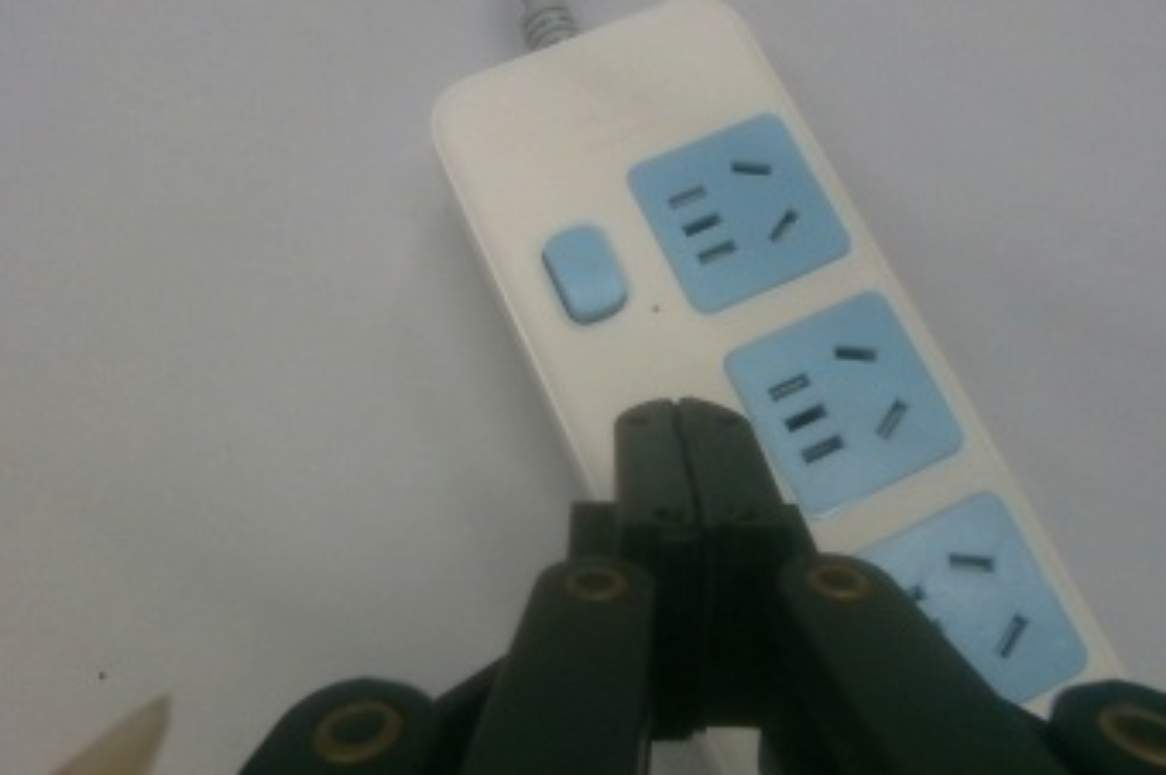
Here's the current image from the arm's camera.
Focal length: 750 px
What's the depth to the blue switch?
about 0.14 m
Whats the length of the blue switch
about 0.02 m
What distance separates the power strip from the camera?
about 0.14 m
